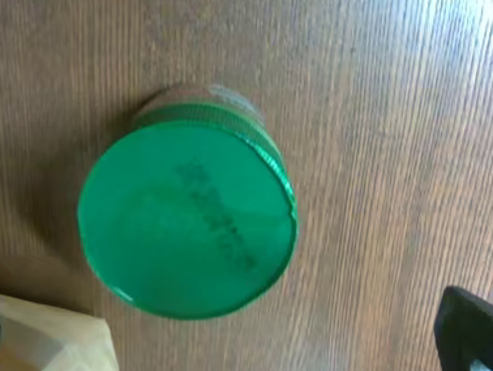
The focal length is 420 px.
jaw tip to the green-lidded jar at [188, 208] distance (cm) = 3.6
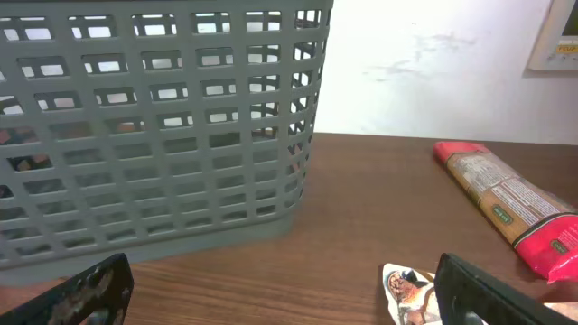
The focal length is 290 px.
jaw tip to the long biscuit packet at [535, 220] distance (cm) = 35.5
